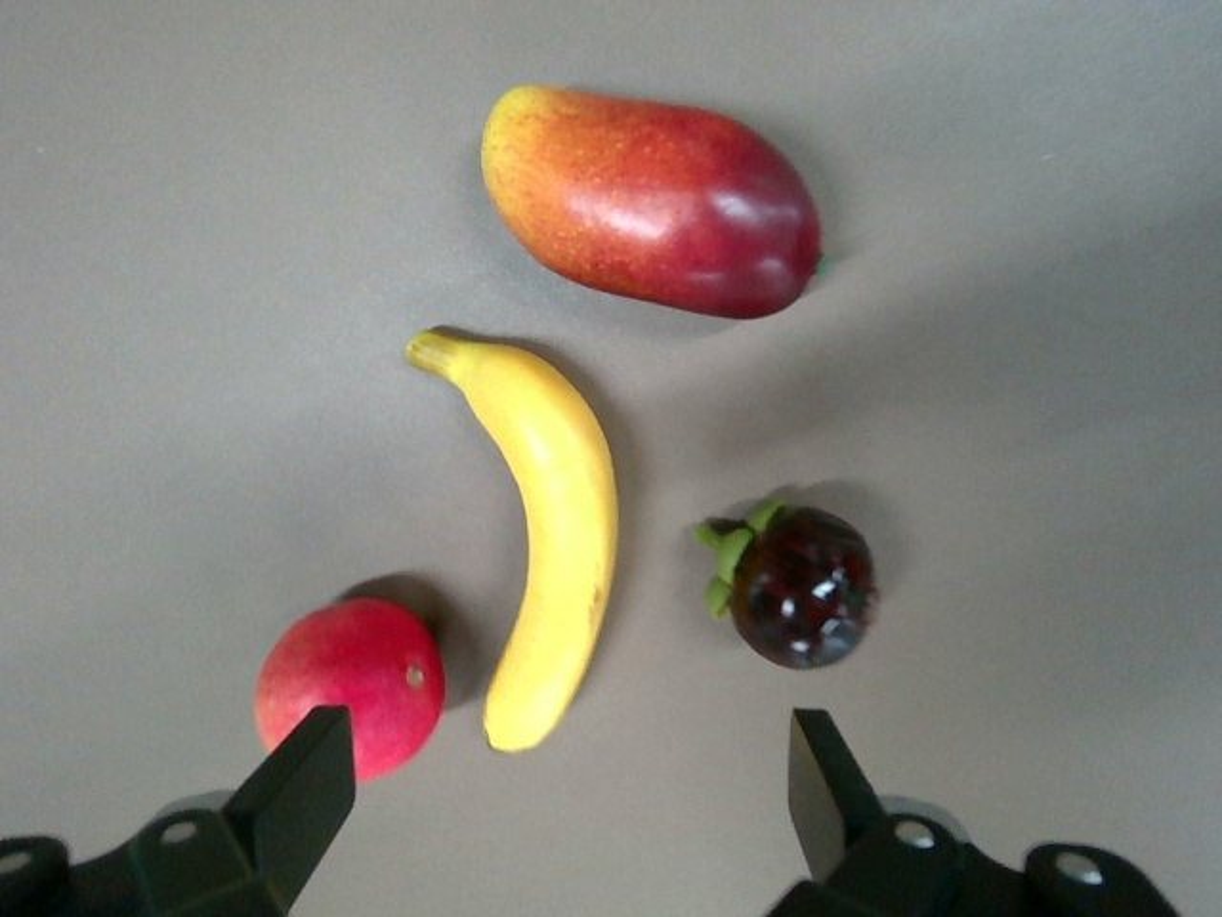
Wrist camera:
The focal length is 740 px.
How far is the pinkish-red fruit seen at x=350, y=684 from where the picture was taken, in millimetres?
~293 mm
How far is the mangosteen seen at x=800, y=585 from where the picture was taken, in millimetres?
~269 mm
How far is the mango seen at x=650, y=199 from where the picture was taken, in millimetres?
~229 mm
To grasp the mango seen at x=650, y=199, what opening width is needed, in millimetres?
~61 mm
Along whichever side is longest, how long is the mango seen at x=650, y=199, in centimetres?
~11.6 cm
